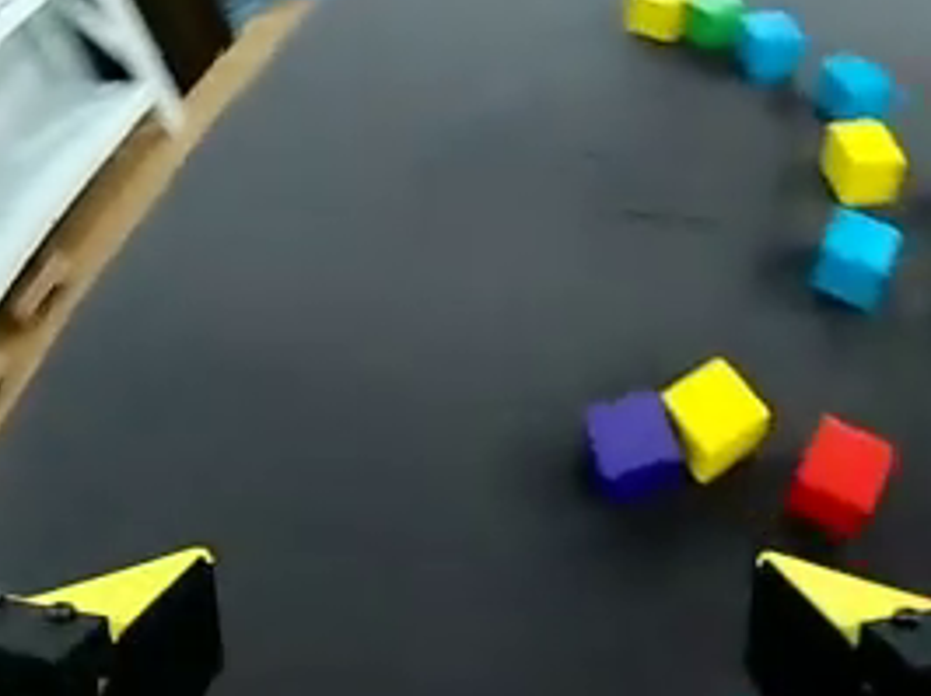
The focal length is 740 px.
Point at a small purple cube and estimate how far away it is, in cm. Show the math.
Pixel: (631, 435)
Opposite edges: (617, 400), (647, 490)
Size in pixels = √((647 - 617)² + (490 - 400)²) = 95 px
Actual size ≈ 3.6 cm
Depth = focal length × actual size / size in pixels = 740 × 3.6 / 95 = 28.0 cm
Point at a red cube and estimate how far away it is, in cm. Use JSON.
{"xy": [848, 463], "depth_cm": 24.3}
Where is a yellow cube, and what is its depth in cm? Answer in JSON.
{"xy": [715, 410], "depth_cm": 26.7}
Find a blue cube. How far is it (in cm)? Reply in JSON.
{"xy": [855, 260], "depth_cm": 29.6}
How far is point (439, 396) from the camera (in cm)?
32.4
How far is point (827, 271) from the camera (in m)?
0.310
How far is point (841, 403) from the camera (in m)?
0.288
